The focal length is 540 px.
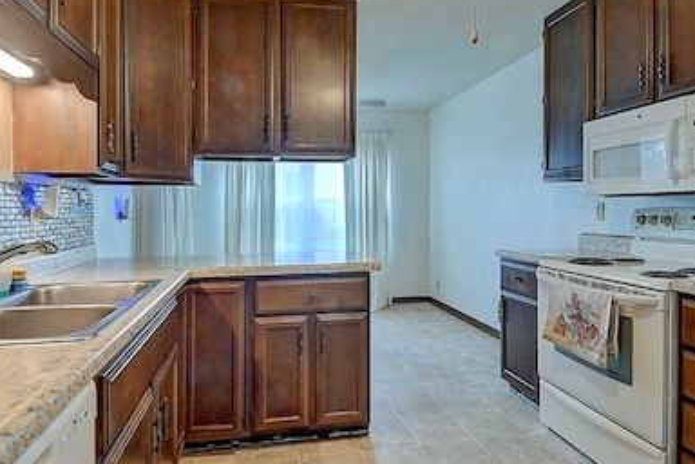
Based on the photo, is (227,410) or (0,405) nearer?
(0,405)

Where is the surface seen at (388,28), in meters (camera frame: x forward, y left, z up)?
(3.54, -0.28, 1.32)

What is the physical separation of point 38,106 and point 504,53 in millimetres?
3186

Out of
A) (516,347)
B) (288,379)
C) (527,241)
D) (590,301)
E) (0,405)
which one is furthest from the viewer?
(527,241)

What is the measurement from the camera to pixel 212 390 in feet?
8.65

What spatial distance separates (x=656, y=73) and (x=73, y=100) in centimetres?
249

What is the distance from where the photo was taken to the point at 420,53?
4147mm

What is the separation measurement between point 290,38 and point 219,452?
7.01 feet

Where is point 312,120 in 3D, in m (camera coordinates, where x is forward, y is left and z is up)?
(2.98, 0.18, 0.60)

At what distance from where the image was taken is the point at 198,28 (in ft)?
9.51

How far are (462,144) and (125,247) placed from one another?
335 cm

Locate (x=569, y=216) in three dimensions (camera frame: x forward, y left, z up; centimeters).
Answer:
(368, -156, 11)

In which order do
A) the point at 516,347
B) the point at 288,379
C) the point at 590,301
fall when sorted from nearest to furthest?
the point at 590,301 → the point at 288,379 → the point at 516,347

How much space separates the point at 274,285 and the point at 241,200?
3083 millimetres

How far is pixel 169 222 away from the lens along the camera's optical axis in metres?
5.22

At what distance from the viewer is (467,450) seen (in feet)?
8.43

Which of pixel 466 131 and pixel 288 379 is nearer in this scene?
pixel 288 379

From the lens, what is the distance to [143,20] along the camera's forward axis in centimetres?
264

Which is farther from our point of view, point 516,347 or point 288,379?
point 516,347

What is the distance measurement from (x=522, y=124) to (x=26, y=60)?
3.48 m

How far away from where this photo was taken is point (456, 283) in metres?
5.79

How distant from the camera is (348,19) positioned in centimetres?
299

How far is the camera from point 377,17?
334cm
